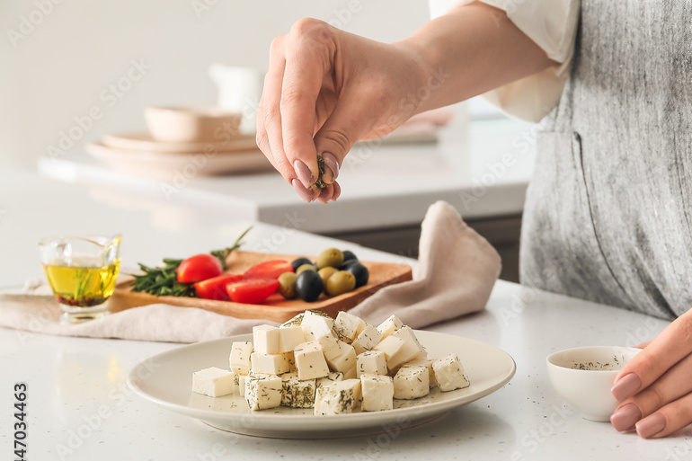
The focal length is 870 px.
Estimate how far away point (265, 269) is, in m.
1.263
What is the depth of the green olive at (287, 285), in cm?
119.6
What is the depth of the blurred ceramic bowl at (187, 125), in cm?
250.4
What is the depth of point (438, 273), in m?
1.254
